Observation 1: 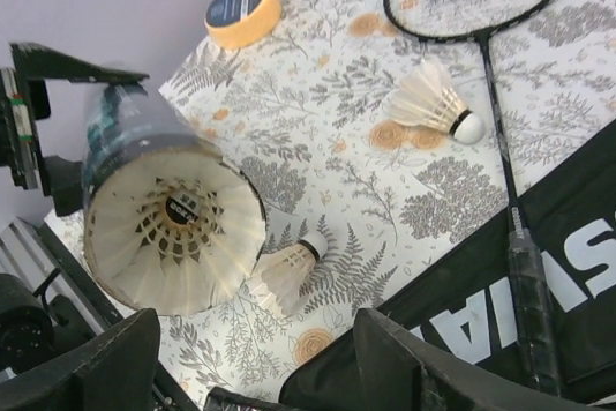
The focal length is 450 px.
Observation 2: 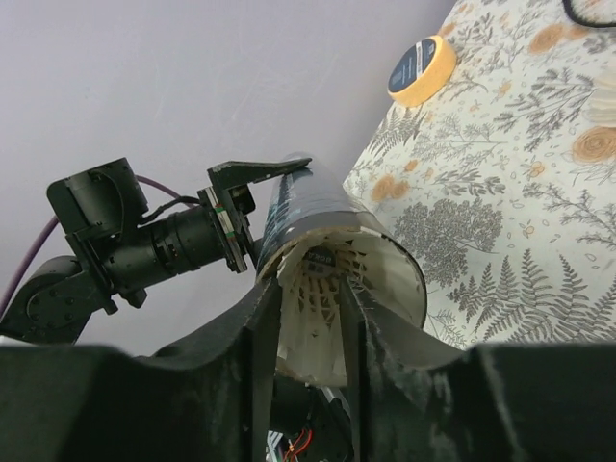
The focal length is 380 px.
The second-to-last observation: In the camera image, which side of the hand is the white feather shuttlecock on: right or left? left
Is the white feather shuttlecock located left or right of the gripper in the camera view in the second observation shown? right
